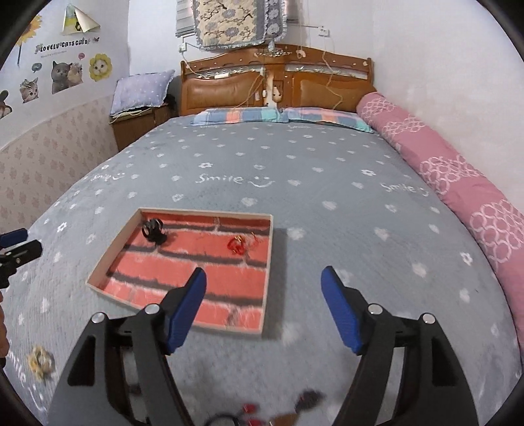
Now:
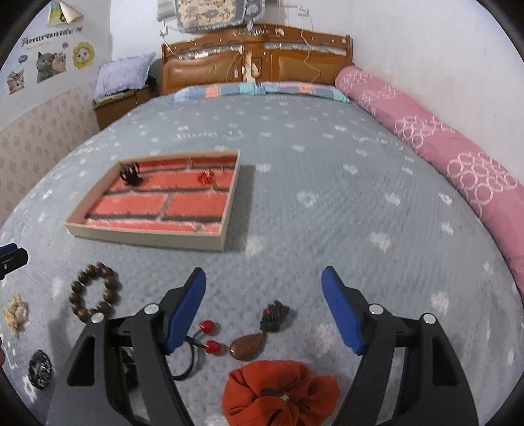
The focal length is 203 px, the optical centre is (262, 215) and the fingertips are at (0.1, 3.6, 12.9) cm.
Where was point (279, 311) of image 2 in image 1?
[311, 395]
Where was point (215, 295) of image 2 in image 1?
[255, 381]
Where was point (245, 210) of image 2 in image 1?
[280, 291]
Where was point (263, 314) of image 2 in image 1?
[297, 398]
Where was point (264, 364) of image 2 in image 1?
out of view
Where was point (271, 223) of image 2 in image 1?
[306, 309]
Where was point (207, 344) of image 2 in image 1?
[249, 421]
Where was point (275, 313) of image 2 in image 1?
[308, 397]
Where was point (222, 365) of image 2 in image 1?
out of view
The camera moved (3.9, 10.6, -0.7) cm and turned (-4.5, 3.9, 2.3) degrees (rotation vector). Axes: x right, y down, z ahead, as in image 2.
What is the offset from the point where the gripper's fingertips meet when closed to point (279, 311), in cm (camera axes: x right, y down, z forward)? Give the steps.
Same point in image 1: (311, 395)
Lens distortion: too large to triangulate
Depth by eye ≈ 18.7 cm
Right of the camera ≈ 1.6 cm
Down from the camera ≈ 9.6 cm
Offset = (right, down, depth) − fingertips = (1.6, 9.6, 18.7) − (0.1, 3.6, 12.9) = (1.5, 6.0, 5.8) cm
If I closed now, would that point be between the fingertips? no
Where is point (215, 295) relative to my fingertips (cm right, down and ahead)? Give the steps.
Same point in image 1: (255, 381)
Lens distortion: too large to triangulate
Depth by eye ≈ 21.6 cm
Right of the camera ≈ -5.5 cm
Down from the camera ≈ 9.3 cm
Offset = (right, down, depth) − fingertips = (-5.5, 9.3, 21.6) − (0.1, 3.6, 12.9) = (-5.6, 5.7, 8.7) cm
If I closed now, would that point be between the fingertips? no
